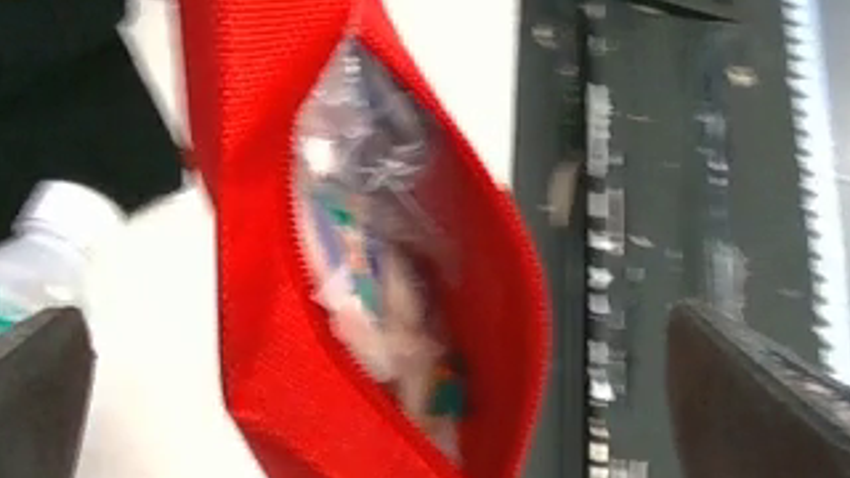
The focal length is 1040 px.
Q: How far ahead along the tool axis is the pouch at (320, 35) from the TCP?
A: Approximately 1.3 inches
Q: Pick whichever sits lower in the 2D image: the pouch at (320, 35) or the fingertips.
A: The fingertips
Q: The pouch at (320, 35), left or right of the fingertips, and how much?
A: Left: 0.3 inches
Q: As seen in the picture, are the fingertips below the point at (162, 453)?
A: No
